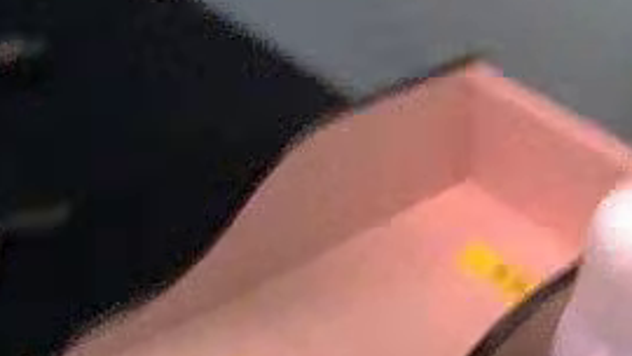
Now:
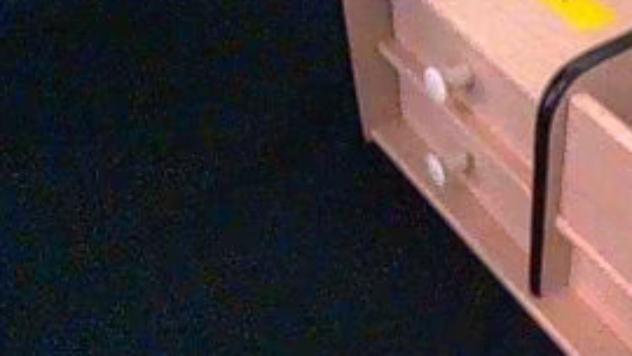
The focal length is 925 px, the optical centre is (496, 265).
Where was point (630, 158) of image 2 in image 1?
out of view
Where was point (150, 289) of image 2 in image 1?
out of view
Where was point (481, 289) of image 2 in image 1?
out of view
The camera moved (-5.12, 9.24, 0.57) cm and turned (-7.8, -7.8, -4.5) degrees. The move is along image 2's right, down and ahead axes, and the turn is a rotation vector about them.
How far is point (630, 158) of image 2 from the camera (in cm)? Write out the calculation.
Same point in image 1: out of view, so can't triangulate
Depth by eye: about 23.6 cm
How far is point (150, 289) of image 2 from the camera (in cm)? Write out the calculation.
Same point in image 1: out of view, so can't triangulate
Depth by eye: about 31.7 cm
